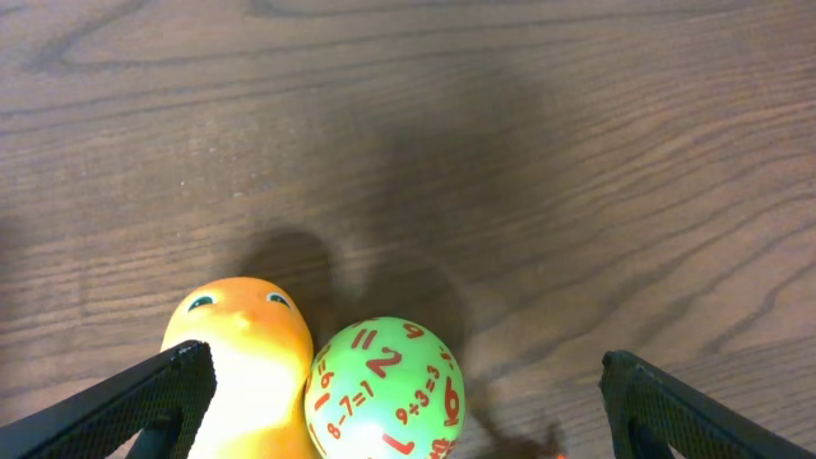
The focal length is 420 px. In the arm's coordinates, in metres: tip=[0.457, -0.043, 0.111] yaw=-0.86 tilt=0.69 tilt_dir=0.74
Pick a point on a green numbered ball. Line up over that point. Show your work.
Green numbered ball: at (384, 402)
Where the gripper would land: (408, 364)
Offset right in the picture ≈ -0.008 m
Offset up in the picture ≈ -0.013 m
Picture right, in the arm's axes = (cos(yaw), sin(yaw)) = (cos(-0.86), sin(-0.86)) = (0.652, -0.758)
Picture up, in the arm's axes = (-sin(yaw), cos(yaw)) = (0.758, 0.652)
Move = offset right · picture right + offset up · picture up = -0.008 · (0.652, -0.758) + (-0.013) · (0.758, 0.652) = (-0.015, -0.002) m
New position = tip + move = (0.457, -0.043) + (-0.015, -0.002) = (0.442, -0.045) m
Length of the move = √((-0.015)² + (-0.002)²) = 0.015 m
Lined up already (within 0.02 m)? 0.015 < 0.02, so yes
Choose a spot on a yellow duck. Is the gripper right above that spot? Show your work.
Yellow duck: at (239, 314)
Where the gripper would land: (408, 364)
Offset right in the picture ≈ -0.064 m
Offset up in the picture ≈ 0.018 m
Picture right, in the arm's axes = (cos(yaw), sin(yaw)) = (cos(-0.86), sin(-0.86)) = (0.652, -0.758)
Picture up, in the arm's axes = (-sin(yaw), cos(yaw)) = (0.758, 0.652)
Move = offset right · picture right + offset up · picture up = -0.064 · (0.652, -0.758) + 0.018 · (0.758, 0.652) = (-0.028, 0.060) m
New position = tip + move = (0.457, -0.043) + (-0.028, 0.060) = (0.429, 0.017) m
Length of the move = √((-0.028)² + 0.060²) = 0.066 m
Lined up (within 0.02 m)? 0.066 ≥ 0.02, so no
